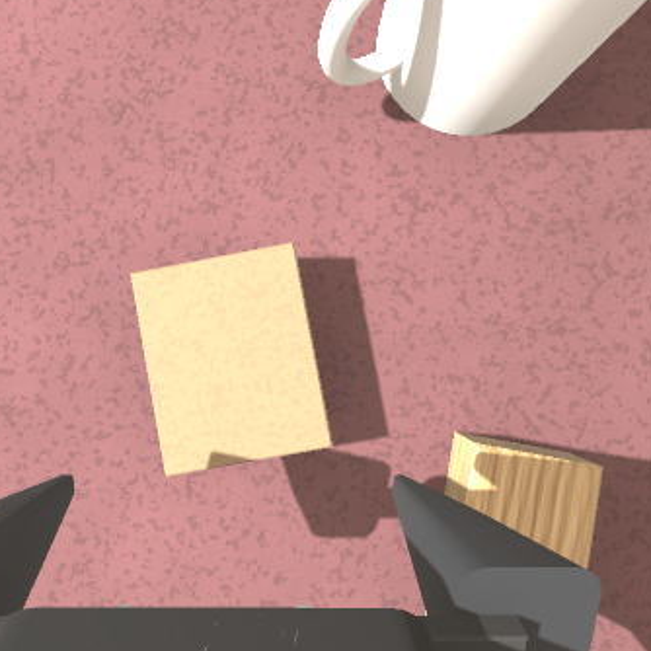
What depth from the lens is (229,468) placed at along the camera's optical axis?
0.812ft

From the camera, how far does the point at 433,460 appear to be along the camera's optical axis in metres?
0.253

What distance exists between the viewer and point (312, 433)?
0.212 metres

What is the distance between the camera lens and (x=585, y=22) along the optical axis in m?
0.171

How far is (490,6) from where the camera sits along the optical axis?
16.9 centimetres

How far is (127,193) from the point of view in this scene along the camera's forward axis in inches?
9.78

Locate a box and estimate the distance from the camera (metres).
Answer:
(230, 359), 0.211 metres

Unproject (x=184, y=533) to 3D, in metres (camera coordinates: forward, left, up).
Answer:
(0.245, 0.064, -0.093)

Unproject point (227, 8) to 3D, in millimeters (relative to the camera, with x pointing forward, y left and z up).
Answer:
(254, 47, 149)

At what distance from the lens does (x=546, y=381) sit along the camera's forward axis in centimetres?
25.7

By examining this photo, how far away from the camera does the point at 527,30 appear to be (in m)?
0.174

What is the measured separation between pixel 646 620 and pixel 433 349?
0.481 ft
